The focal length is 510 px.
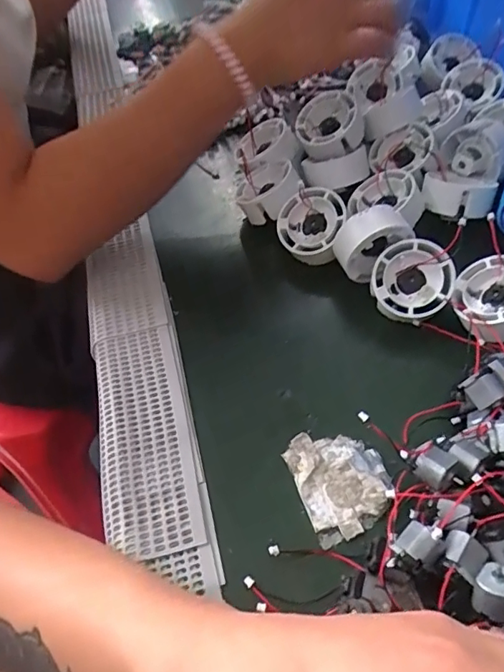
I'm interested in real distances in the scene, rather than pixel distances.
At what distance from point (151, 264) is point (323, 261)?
0.453 feet

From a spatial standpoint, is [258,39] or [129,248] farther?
[129,248]

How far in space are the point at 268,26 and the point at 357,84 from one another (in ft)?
0.567

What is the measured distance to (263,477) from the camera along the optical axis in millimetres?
318

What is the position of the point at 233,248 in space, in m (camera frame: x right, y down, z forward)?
(-0.017, -0.078, 0.457)

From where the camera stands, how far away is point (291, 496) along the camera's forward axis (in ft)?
1.011

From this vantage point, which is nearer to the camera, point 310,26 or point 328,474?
point 328,474

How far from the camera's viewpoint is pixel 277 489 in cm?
31.3

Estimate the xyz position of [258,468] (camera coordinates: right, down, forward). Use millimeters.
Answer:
(4, 83, 323)

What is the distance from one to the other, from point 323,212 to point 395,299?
0.304ft

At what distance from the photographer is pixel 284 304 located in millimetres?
406

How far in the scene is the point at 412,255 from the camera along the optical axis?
0.355 meters

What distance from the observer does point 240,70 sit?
372mm

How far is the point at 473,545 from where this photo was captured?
249 millimetres

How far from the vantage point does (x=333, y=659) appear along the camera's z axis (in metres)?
0.164

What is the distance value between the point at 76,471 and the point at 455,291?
542 mm

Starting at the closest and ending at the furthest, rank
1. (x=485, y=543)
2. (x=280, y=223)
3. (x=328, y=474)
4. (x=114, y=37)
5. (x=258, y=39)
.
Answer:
(x=485, y=543) → (x=328, y=474) → (x=258, y=39) → (x=280, y=223) → (x=114, y=37)

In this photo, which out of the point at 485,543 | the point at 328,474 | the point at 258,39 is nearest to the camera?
the point at 485,543

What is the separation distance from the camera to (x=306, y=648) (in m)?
0.171

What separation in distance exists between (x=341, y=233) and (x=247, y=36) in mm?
147

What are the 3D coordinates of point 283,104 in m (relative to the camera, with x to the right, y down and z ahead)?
(0.033, -0.236, 0.524)

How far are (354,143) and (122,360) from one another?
264 millimetres
